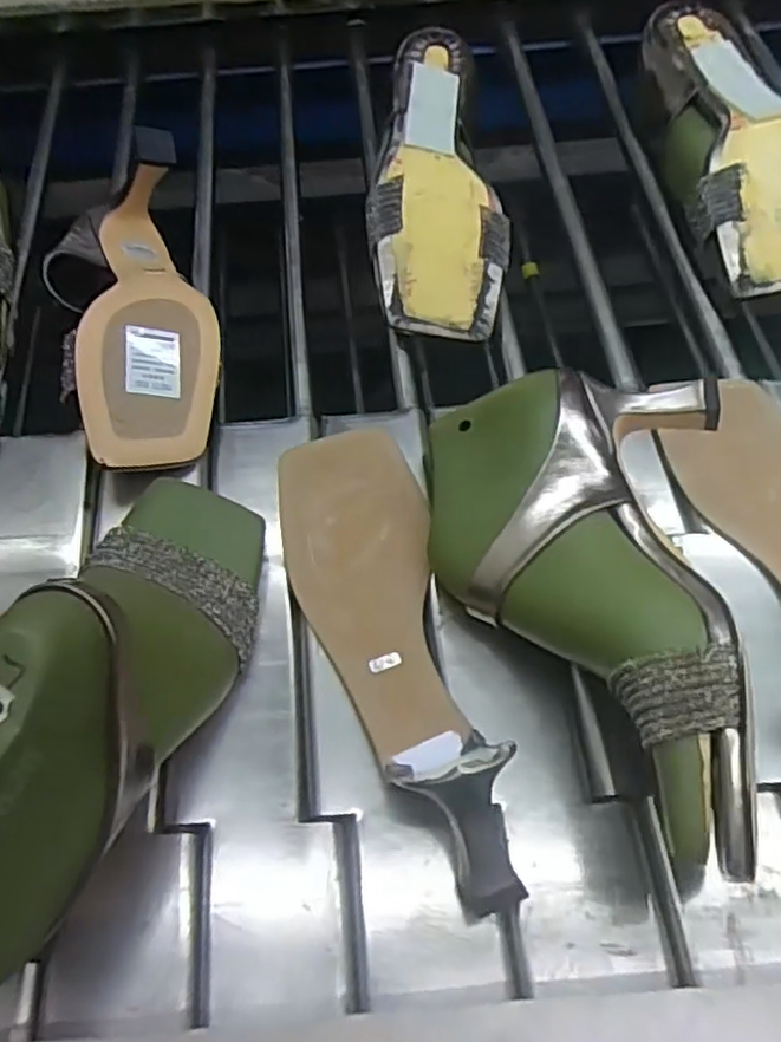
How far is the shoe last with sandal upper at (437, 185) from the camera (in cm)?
50.7
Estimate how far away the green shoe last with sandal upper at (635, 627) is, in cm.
34.4
